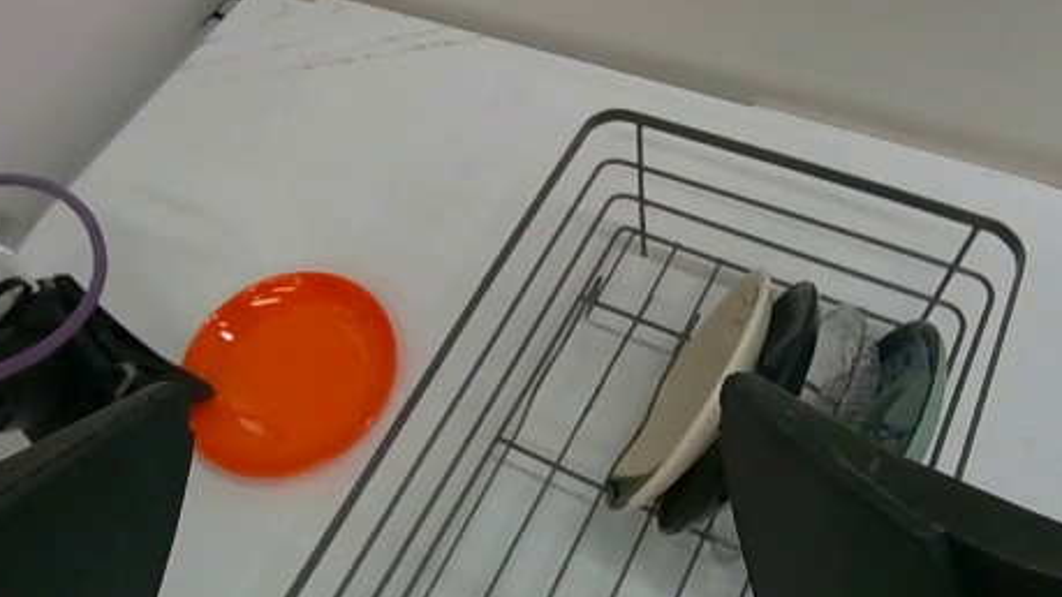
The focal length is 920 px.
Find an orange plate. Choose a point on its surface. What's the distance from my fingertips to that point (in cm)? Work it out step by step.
Where the fingertips would meet: at (453, 398), depth ≈ 14.9 cm
Orange plate: at (299, 355), depth ≈ 62.0 cm
Forward = object depth − fingertip depth = 62.0 − 14.9 = 47.1 cm
Right of the fingertips ≈ -12.1 cm
Down from the fingertips ≈ 3.2 cm
Total distance = √(forward² + right² + down²) = √(47.1² + (-12.1)² + 3.2²) = 48.7 cm
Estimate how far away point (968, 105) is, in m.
0.603
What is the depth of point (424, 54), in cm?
77.0
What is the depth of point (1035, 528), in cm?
8.3
